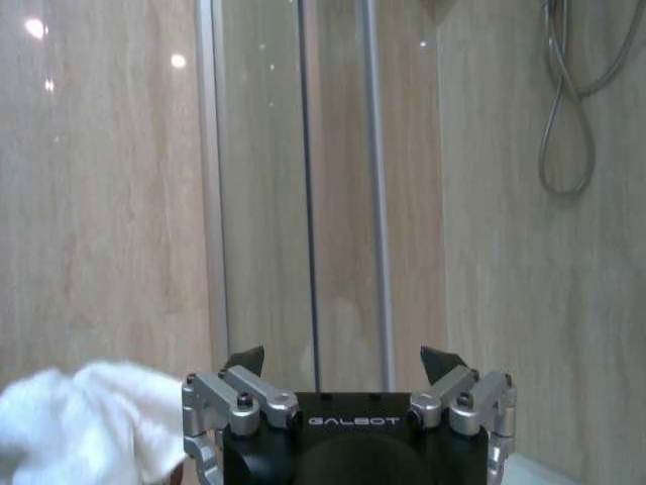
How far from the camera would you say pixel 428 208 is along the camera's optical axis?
1216 mm

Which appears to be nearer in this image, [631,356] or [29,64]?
[29,64]

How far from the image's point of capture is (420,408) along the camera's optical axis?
12.5cm

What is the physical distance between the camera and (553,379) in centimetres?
99.0

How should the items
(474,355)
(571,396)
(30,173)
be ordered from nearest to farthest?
(30,173), (571,396), (474,355)

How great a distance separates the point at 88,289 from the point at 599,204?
4.008 feet

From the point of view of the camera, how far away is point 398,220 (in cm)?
112.6

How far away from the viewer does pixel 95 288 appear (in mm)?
637

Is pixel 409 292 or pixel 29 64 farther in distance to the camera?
pixel 409 292

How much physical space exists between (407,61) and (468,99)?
242mm

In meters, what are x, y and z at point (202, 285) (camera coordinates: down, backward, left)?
(0.069, -0.752, 0.280)

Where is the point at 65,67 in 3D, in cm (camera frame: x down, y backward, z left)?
(-25.1, -61.7, 48.7)

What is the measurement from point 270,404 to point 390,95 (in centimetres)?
109.3

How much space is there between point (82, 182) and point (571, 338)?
1262 millimetres

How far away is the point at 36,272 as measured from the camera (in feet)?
1.933

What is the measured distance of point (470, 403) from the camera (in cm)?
12.9

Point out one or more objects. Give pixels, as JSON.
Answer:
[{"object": "towel", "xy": [87, 419]}]

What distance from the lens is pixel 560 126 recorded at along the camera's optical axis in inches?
36.44
